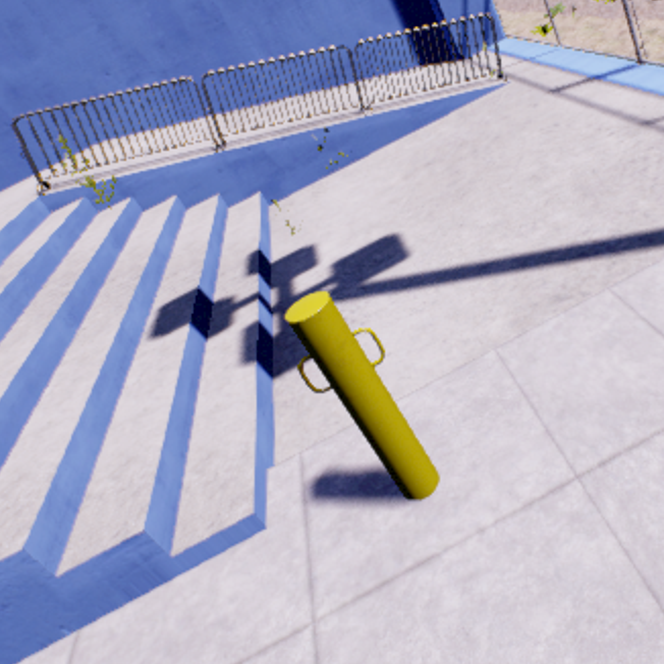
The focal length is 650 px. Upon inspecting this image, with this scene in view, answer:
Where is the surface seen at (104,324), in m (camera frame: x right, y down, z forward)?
(-1.87, -0.09, 6.13)

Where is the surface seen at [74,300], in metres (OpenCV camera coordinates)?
(-2.28, -0.33, 6.57)

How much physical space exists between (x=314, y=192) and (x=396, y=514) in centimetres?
644

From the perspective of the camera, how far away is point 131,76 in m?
12.0

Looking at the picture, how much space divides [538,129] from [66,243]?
5.60 meters

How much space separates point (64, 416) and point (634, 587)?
151 inches

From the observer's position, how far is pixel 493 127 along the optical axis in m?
7.74

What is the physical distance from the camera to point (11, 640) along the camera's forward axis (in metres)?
3.98

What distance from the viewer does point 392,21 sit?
11714 millimetres

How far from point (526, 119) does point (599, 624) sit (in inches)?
252

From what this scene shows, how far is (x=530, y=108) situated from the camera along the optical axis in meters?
7.65

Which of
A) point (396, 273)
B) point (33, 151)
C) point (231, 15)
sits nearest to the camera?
point (396, 273)

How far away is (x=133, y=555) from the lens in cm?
381

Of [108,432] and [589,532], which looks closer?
[589,532]

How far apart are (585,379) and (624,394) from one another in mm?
262

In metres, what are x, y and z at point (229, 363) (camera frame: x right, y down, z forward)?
(-0.75, 0.23, 5.44)

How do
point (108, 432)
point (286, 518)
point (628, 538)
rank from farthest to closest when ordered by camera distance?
1. point (108, 432)
2. point (286, 518)
3. point (628, 538)

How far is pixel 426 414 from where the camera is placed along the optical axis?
12.7 ft

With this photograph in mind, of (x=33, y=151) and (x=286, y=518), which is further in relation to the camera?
(x=33, y=151)

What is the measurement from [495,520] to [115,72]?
11.3m

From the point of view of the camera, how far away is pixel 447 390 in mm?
3941

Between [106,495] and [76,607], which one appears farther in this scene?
[106,495]

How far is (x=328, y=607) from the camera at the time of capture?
124 inches
